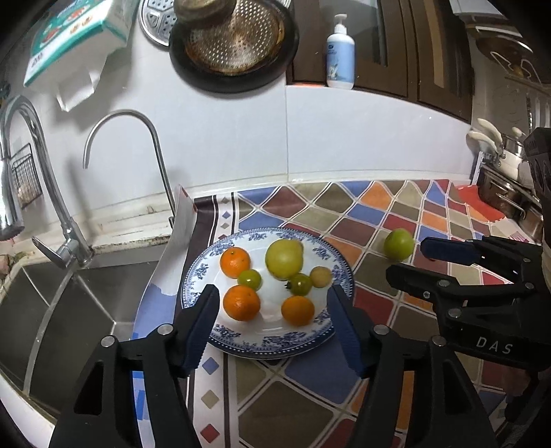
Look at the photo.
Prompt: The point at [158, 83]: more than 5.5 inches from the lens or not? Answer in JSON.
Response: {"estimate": true}

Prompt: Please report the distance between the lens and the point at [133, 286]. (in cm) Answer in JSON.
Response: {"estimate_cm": 29.8}

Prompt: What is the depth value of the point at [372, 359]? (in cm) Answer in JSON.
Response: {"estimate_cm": 6.1}

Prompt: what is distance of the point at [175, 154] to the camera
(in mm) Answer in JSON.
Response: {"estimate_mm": 367}

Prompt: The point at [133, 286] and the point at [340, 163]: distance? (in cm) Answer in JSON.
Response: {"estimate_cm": 48.4}

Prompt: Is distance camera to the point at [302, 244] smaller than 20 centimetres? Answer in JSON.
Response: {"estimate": false}

